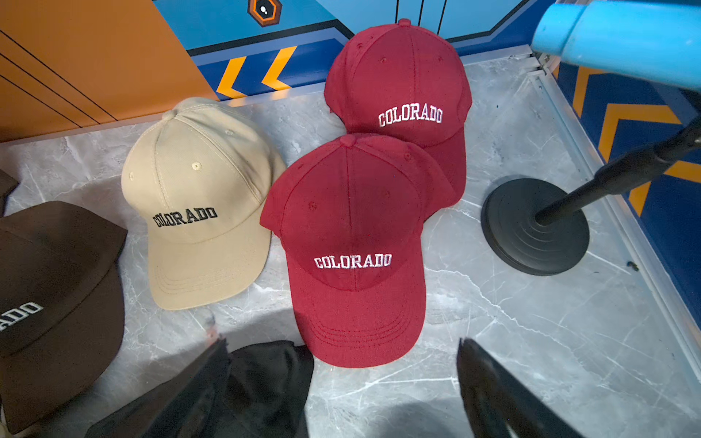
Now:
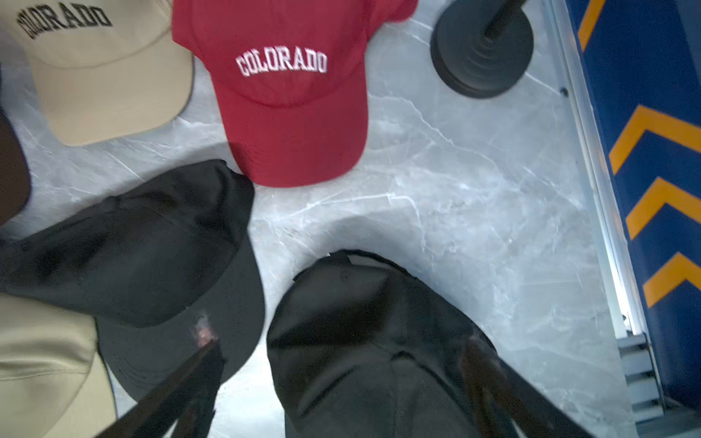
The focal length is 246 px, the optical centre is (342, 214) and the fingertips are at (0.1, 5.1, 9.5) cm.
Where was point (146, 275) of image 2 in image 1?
out of view
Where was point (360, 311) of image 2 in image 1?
out of view
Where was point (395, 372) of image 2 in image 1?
out of view
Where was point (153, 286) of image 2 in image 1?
out of view
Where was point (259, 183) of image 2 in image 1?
[319, 358]
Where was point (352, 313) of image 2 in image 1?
out of view
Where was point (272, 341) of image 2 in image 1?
out of view
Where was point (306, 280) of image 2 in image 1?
out of view
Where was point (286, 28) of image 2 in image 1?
[361, 242]
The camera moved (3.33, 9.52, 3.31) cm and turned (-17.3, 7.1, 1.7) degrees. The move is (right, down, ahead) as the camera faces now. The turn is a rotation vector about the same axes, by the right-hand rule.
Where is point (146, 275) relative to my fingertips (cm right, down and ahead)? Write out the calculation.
Same point in image 1: out of view, so can't triangulate
Depth by eye ~ 19.9 cm
Right of the camera ~ -15.9 cm
Down from the camera ~ 4.6 cm
Offset = (right, down, depth) - fingertips = (-15.9, 4.6, 19.9) - (0.1, 5.1, 9.5) = (-16.0, -0.5, 10.4) cm
Between the fingers? no
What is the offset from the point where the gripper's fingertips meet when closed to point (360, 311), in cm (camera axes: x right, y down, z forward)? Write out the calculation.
Same point in image 1: out of view, so can't triangulate
Depth by eye ~ 18.6 cm
Right of the camera ~ 1.3 cm
Down from the camera ~ 6.9 cm
Offset = (right, down, depth) - fingertips = (1.3, 6.9, 18.6) - (0.1, 5.1, 9.5) = (1.2, 1.8, 9.1) cm
Between the fingers? no
